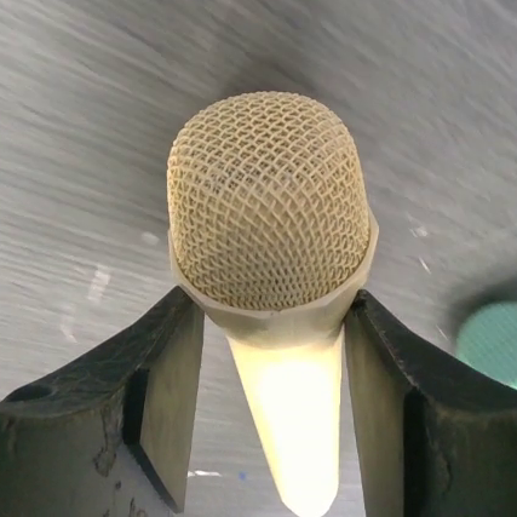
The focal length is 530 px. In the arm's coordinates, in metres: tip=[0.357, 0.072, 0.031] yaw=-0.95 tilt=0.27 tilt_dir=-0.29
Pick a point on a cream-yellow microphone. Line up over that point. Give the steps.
Cream-yellow microphone: at (269, 202)
Spot straight below the gripper: (274, 296)
Offset right in the image: about -0.005 m
Offset up in the image: about 0.047 m
Image right, in the arm's axes = (cos(yaw), sin(yaw)) = (cos(-0.95), sin(-0.95)) = (0.582, -0.813)
Image up, in the arm's axes = (-sin(yaw), cos(yaw)) = (0.813, 0.582)
Move = offset right * image right + offset up * image up = -0.005 * (0.582, -0.813) + 0.047 * (0.813, 0.582) = (0.035, 0.031) m
New position = tip + move = (0.357, 0.072) + (0.035, 0.031) = (0.392, 0.103) m
Distance to move = sqrt(0.035^2 + 0.031^2) = 0.047 m
Already lined up (within 0.02 m)? 0.047 >= 0.02, so no
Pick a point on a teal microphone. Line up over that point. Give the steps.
Teal microphone: at (505, 348)
Spot straight below the gripper: (274, 296)
Offset right in the image: about 0.082 m
Offset up in the image: about -0.042 m
Image right, in the arm's axes = (cos(yaw), sin(yaw)) = (cos(-0.95), sin(-0.95)) = (0.582, -0.813)
Image up, in the arm's axes = (-sin(yaw), cos(yaw)) = (0.813, 0.582)
Move = offset right * image right + offset up * image up = 0.082 * (0.582, -0.813) + (-0.042) * (0.813, 0.582) = (0.014, -0.091) m
New position = tip + move = (0.357, 0.072) + (0.014, -0.091) = (0.371, -0.019) m
Distance to move = sqrt(0.014^2 + (-0.091)^2) = 0.092 m
Already lined up (within 0.02 m)? 0.092 >= 0.02, so no
